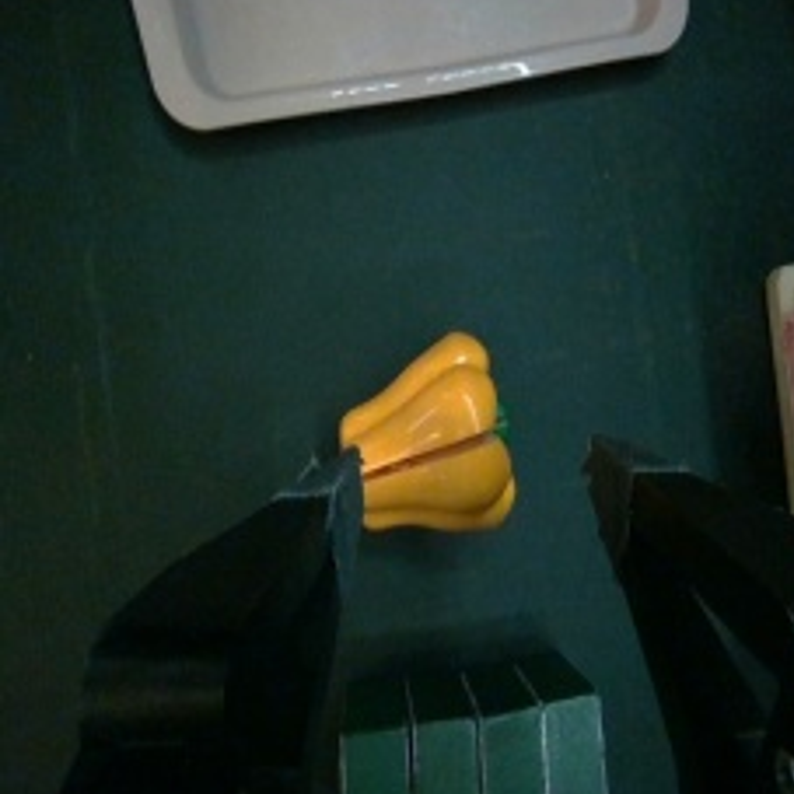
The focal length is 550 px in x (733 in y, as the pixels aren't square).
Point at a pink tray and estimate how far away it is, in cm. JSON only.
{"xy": [403, 26], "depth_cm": 23.3}
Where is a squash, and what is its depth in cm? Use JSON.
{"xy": [435, 435], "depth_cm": 19.5}
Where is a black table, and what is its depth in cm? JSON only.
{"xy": [211, 341], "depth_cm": 21.3}
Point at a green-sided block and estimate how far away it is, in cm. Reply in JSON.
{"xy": [473, 767], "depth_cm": 18.8}
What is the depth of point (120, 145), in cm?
21.3
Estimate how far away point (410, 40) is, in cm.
23.3
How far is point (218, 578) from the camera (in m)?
0.09
